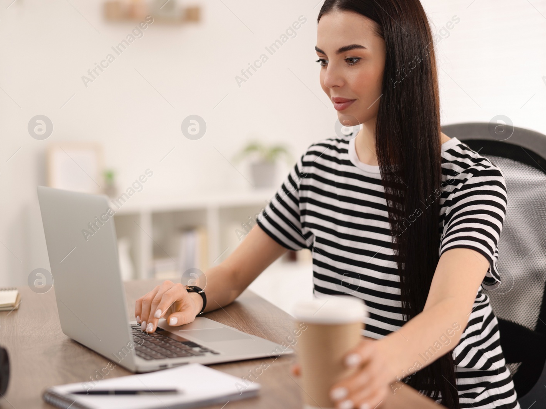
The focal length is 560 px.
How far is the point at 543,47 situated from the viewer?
7.44 ft

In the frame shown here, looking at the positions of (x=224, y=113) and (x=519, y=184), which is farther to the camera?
(x=224, y=113)

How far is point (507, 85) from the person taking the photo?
2.41 metres

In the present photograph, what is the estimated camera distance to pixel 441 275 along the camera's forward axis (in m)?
0.88

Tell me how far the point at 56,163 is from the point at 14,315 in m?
1.79

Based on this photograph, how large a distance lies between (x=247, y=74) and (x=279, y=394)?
9.25ft

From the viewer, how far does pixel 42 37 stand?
274 centimetres

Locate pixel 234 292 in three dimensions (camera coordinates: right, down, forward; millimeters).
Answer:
(-85, 193, 1221)

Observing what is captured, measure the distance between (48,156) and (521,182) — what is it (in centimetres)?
229

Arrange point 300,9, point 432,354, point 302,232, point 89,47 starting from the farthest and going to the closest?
point 300,9 > point 89,47 > point 302,232 > point 432,354

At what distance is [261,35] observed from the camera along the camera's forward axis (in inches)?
132

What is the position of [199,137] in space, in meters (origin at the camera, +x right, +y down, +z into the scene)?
(-0.42, -0.39, 3.23)

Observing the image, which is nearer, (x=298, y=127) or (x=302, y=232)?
(x=302, y=232)

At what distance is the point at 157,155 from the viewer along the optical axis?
3.11 metres

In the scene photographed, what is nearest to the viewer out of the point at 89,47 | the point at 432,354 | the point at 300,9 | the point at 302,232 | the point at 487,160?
the point at 432,354

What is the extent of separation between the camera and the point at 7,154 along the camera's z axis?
272 cm

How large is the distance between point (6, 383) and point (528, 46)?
2319 mm

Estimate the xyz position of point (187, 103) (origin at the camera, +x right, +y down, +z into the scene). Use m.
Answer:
(-0.48, -0.57, 3.14)

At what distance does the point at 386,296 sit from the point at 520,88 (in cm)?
159

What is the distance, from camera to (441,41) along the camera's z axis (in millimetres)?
2673

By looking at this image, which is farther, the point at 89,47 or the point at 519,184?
the point at 89,47

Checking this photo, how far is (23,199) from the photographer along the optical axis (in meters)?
2.79

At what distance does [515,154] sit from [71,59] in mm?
2341
